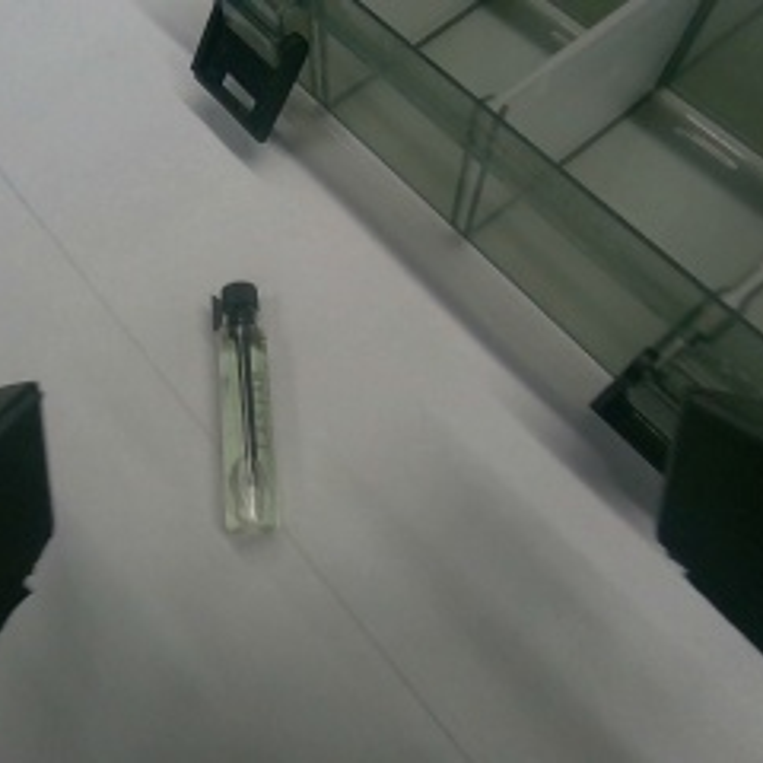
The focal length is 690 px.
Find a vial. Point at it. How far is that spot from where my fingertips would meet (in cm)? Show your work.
Where the fingertips would meet: at (342, 421), depth ≈ 11.2 cm
Vial: at (246, 411), depth ≈ 13.9 cm
Forward = object depth − fingertip depth = 13.9 − 11.2 = 2.7 cm
Right of the fingertips ≈ -1.7 cm
Down from the fingertips ≈ 0.0 cm
Total distance = √(forward² + right² + down²) = √(2.7² + (-1.7)² + 0.0²) = 3.2 cm
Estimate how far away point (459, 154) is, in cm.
13.0
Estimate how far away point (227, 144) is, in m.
0.17
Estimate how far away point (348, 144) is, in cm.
16.5
